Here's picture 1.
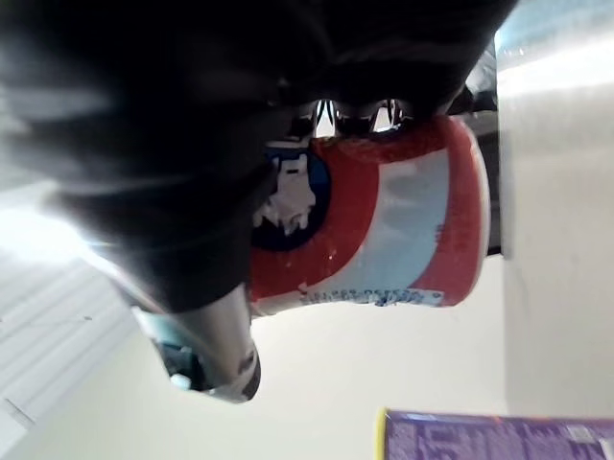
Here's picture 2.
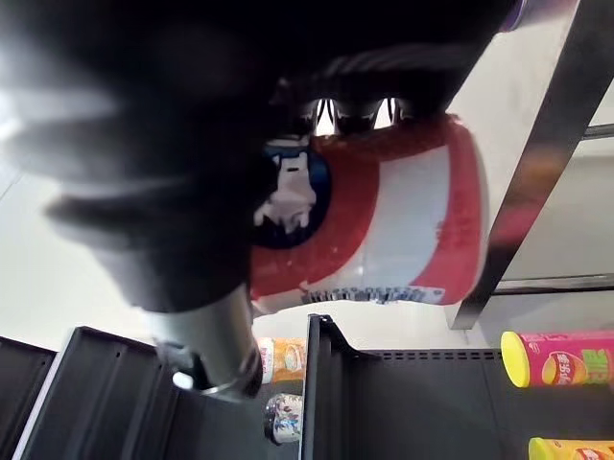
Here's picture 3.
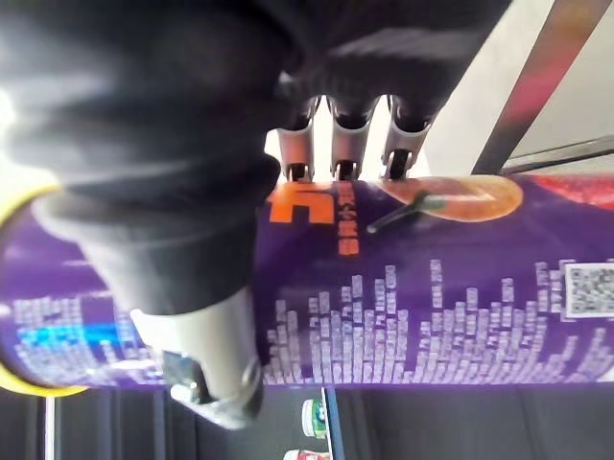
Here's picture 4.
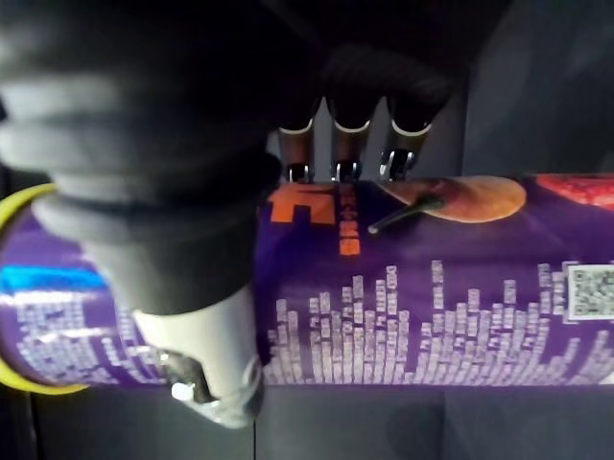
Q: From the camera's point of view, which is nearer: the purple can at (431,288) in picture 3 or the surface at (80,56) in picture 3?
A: surface at (80,56) in picture 3
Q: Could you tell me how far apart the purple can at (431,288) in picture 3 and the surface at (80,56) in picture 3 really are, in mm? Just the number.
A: 90
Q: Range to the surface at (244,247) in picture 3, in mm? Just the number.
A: 62
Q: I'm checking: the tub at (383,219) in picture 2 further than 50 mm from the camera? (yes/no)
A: yes
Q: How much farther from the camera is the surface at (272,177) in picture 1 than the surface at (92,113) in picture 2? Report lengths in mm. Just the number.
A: 24
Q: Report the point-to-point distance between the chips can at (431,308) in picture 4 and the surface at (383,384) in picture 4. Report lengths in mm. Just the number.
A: 32
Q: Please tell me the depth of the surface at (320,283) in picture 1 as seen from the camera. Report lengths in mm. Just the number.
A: 95
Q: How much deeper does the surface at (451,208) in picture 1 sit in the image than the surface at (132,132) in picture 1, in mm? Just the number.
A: 41
